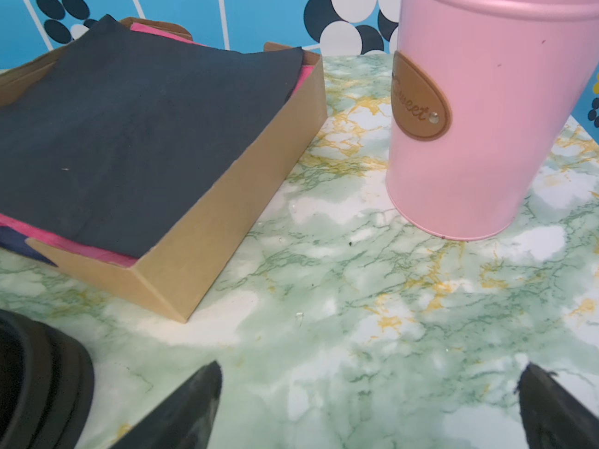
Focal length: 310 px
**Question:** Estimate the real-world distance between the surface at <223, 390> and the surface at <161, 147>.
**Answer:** ~13.6 centimetres

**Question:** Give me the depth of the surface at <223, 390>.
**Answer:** 17.1 centimetres or so.

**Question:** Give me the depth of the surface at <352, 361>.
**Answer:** 16.6 centimetres or so.

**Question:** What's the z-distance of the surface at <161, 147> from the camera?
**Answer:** I'd estimate 21.0 centimetres.

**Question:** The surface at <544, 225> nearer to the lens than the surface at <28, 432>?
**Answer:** No

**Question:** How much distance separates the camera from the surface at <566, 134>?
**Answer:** I'd say 24.0 centimetres.

